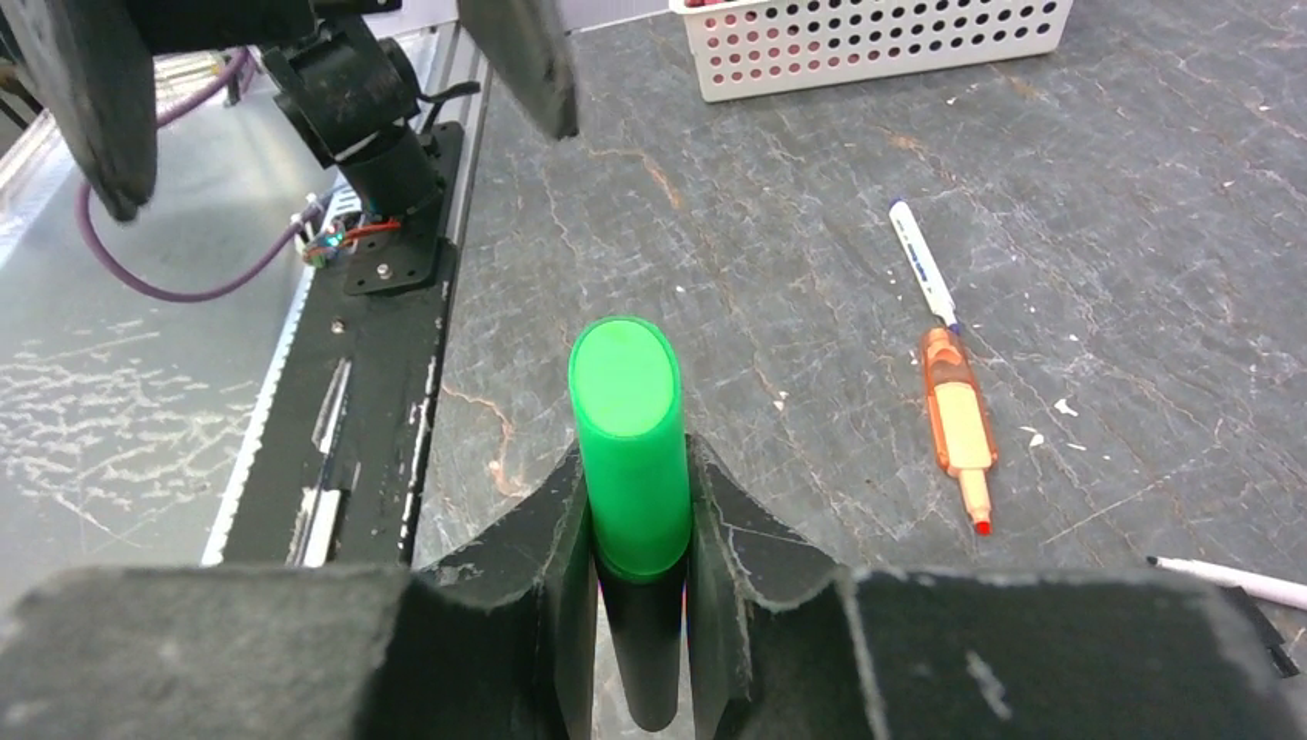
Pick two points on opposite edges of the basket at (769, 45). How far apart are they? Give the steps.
Physical span ≈ 27.1 cm
Edges: (691, 50), (1053, 50)
Span in the image = 1053 - 691 = 362 px
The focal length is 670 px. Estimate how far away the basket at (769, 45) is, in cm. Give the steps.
Distance = focal length × physical span / span in the image = 670 × 27.1 / 362 = 50.2 cm
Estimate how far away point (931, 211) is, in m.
0.43
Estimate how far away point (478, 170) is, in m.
0.56
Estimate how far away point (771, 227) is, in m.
0.45
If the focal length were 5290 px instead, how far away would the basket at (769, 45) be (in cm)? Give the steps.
Distance = focal length × physical span / span in the image = 5290 × 27.1 / 362 = 396.0 cm
